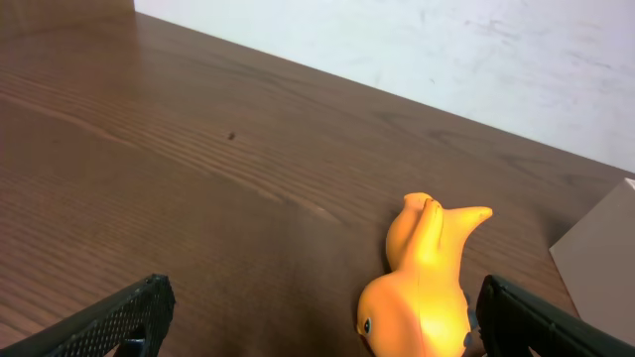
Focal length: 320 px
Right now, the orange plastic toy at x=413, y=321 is 11.5 cm from the gripper tips.
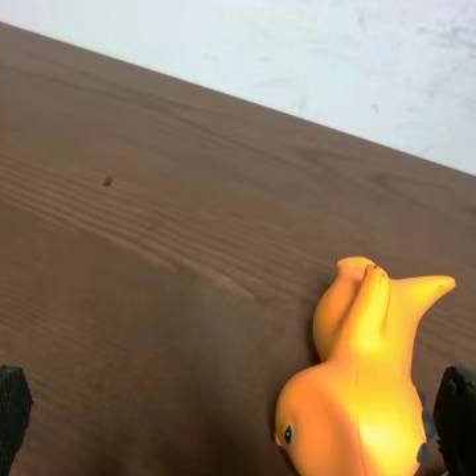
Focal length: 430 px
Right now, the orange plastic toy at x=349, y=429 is 11.5 cm from the gripper tips.
